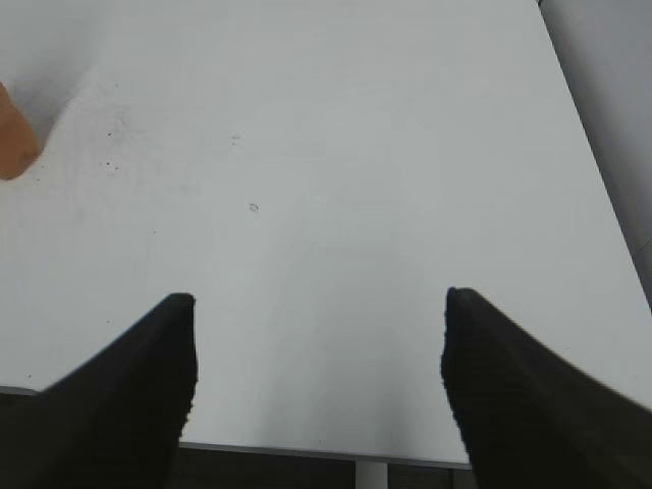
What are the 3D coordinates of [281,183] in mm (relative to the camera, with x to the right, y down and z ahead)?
(-40, -36, 430)

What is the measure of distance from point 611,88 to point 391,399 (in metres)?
0.392

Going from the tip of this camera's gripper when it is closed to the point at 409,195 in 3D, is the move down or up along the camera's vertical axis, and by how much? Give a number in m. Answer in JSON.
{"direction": "up", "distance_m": 0.052}

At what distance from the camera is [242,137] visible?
45.9cm

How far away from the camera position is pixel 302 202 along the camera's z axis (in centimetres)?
42.0

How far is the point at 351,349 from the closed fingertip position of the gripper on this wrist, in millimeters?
234

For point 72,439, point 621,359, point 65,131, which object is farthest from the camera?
point 65,131

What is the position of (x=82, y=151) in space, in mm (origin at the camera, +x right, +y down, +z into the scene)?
(-212, -64, 434)

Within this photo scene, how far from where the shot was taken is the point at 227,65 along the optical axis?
517mm

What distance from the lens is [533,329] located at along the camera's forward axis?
1.195 ft

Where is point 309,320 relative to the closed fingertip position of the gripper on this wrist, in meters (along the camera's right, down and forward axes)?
(-0.013, 0.042, 0.236)

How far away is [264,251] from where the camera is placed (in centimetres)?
38.8

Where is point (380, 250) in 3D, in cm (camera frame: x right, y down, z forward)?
(4.1, 1.9, 39.7)

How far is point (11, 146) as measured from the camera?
1.309ft

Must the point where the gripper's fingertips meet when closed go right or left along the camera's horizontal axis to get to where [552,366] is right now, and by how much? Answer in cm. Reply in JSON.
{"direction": "right", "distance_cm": 3.9}

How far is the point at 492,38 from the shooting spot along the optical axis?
1.905 ft

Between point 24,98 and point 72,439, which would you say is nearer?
point 72,439

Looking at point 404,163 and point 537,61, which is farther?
point 537,61

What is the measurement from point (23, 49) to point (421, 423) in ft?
1.675

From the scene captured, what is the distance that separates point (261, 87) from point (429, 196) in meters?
0.204

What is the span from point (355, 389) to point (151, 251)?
0.183m

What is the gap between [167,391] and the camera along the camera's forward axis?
9.9 centimetres

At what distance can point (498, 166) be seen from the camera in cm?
45.9

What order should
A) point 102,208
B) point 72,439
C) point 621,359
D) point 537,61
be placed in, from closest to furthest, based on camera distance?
point 72,439, point 621,359, point 102,208, point 537,61

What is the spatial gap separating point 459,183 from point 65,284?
325 mm

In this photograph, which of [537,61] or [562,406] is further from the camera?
[537,61]

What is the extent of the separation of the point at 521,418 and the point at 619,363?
32.9 cm
